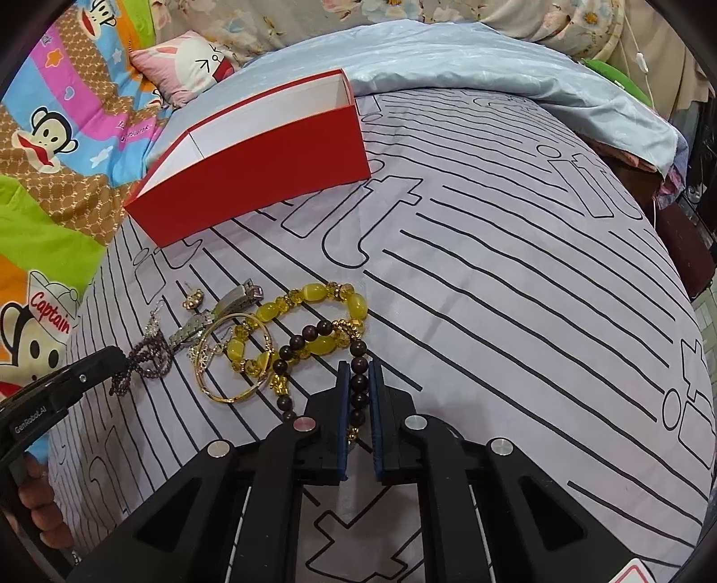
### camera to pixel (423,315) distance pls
Its depth is about 14.3 centimetres.

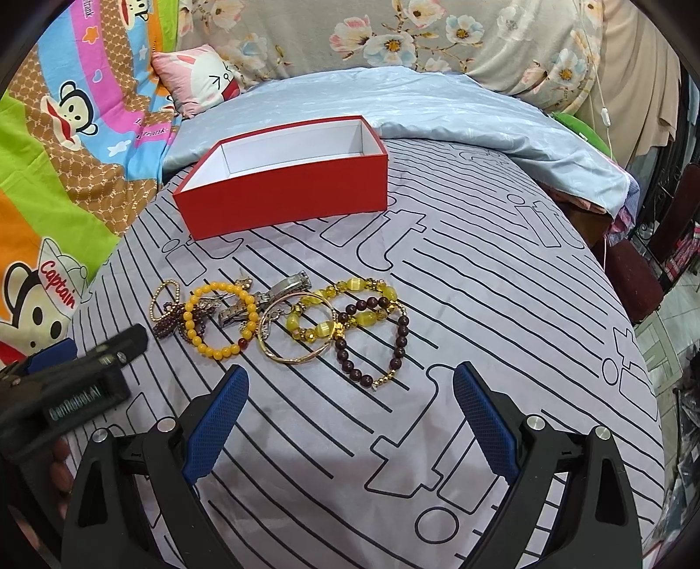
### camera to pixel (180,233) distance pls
Its depth is about 29.6 centimetres.

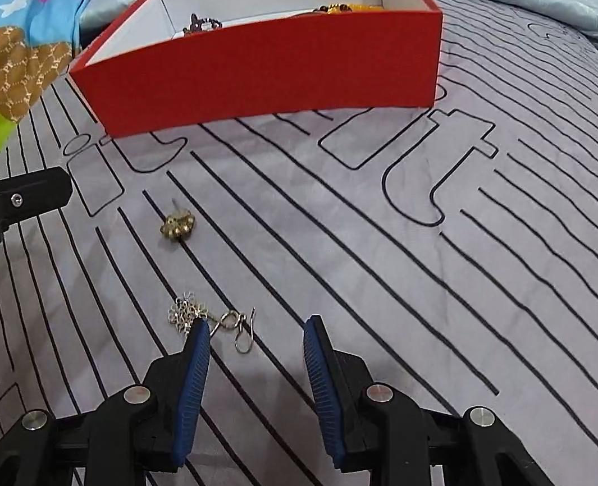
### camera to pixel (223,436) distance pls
Its depth is about 12.1 centimetres.

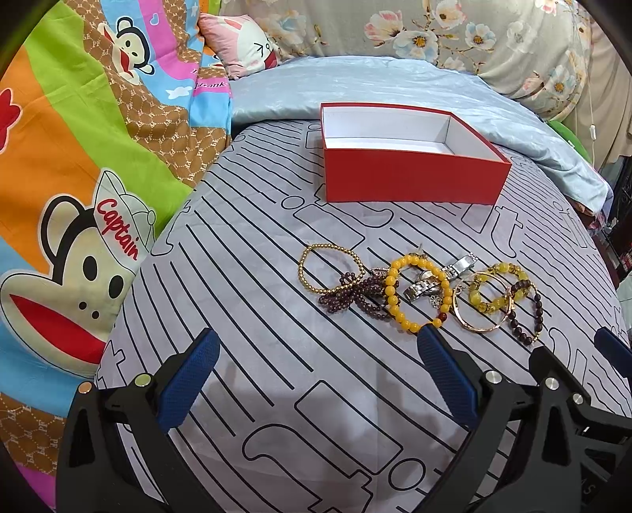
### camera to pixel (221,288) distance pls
Its depth is about 20.2 centimetres.

